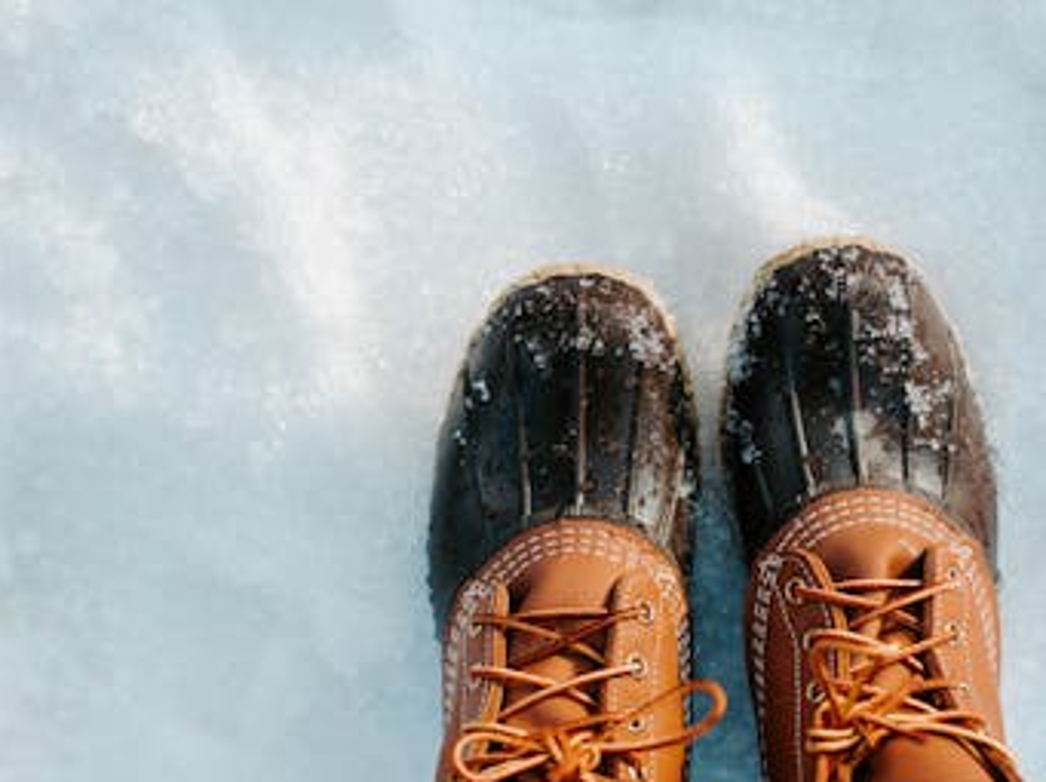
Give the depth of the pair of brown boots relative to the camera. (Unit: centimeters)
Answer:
81.4
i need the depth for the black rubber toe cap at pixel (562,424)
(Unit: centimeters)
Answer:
84.7
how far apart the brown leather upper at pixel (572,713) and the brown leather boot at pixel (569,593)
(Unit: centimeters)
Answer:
5.4
